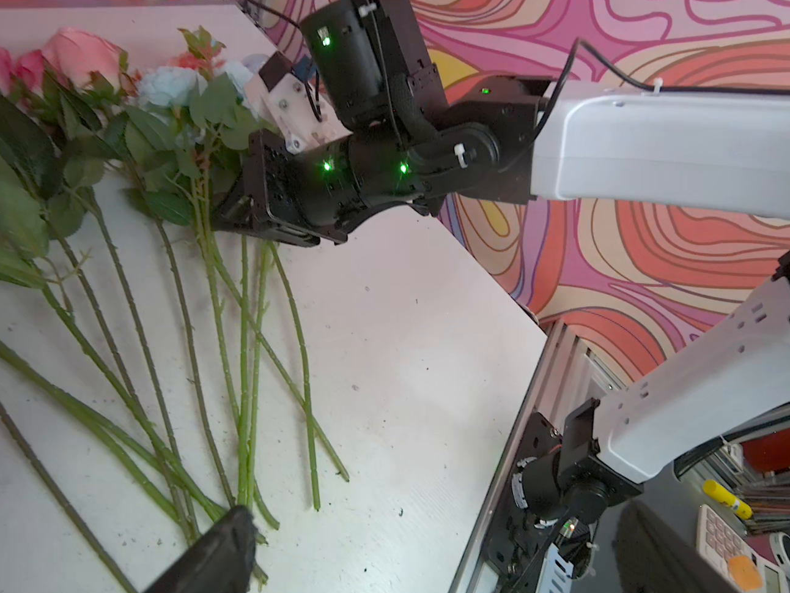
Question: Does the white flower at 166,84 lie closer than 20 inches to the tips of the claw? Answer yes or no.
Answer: yes

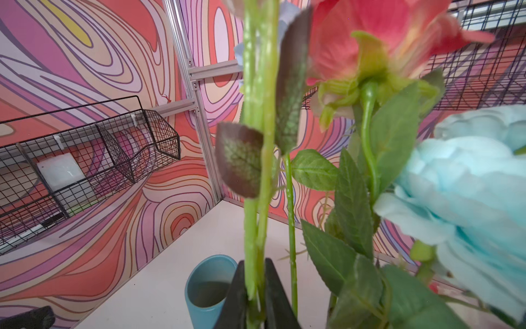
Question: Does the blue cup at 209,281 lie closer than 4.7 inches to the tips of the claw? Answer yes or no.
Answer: no

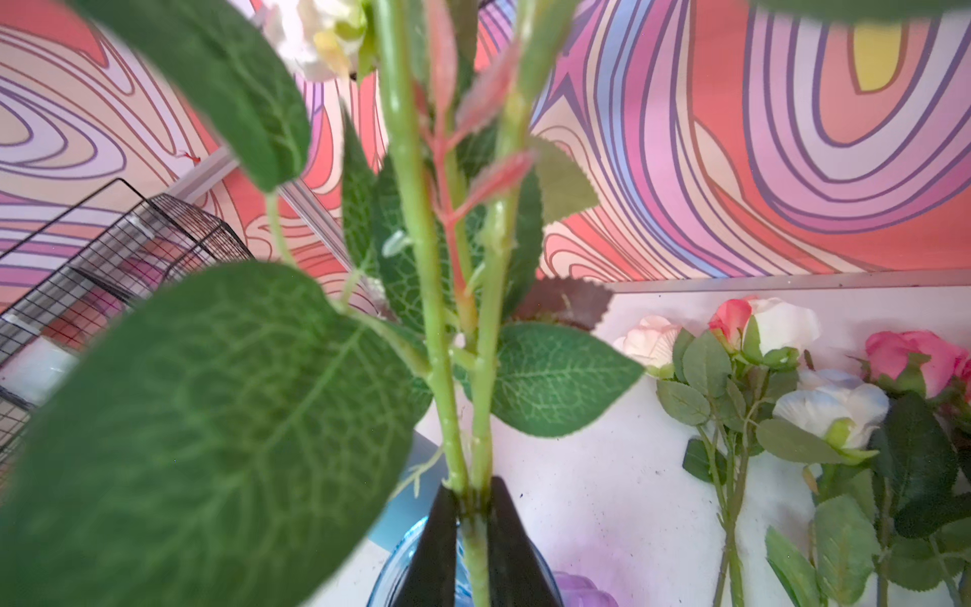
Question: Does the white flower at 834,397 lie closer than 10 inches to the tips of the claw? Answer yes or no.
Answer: no

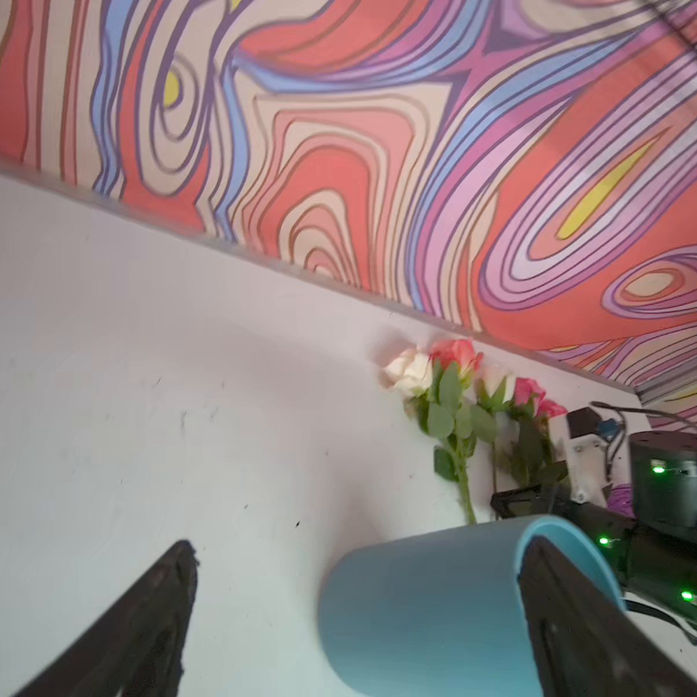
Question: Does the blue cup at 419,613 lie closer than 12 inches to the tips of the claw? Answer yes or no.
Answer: yes

